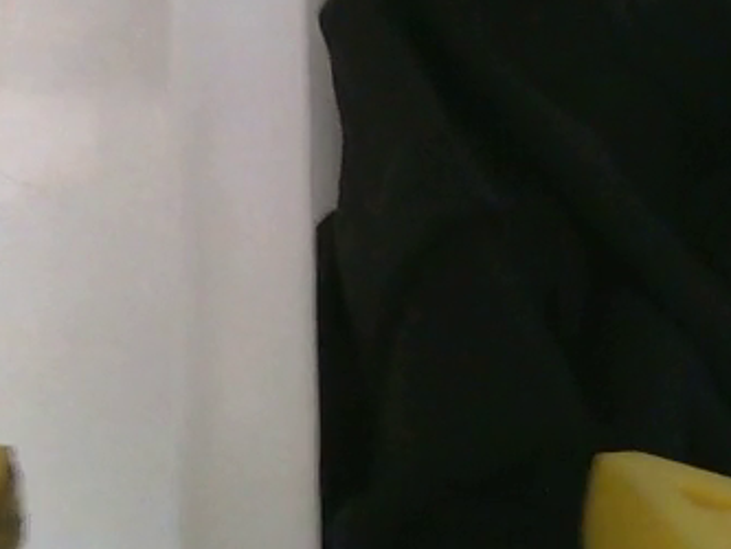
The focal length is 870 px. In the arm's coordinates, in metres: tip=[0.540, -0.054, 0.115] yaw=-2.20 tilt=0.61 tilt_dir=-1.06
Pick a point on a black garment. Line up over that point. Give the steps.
Black garment: at (626, 225)
Going straight down, the gripper lands at: (304, 488)
Error right in the picture ≈ 0.048 m
Error up in the picture ≈ 0.030 m
Picture right, in the arm's axes = (cos(yaw), sin(yaw)) = (cos(-2.20), sin(-2.20)) = (-0.589, -0.808)
Picture up, in the arm's axes = (-sin(yaw), cos(yaw)) = (0.808, -0.589)
Move = error right × picture right + error up × picture up = 0.048 × (-0.589, -0.808) + 0.030 × (0.808, -0.589) = (-0.004, -0.056) m
New position = tip + move = (0.540, -0.054) + (-0.004, -0.056) = (0.536, -0.110) m
Distance to move = √((-0.004)² + (-0.056)²) = 0.056 m
Already lined up (within 0.02 m)? 0.056 ≥ 0.02, so no
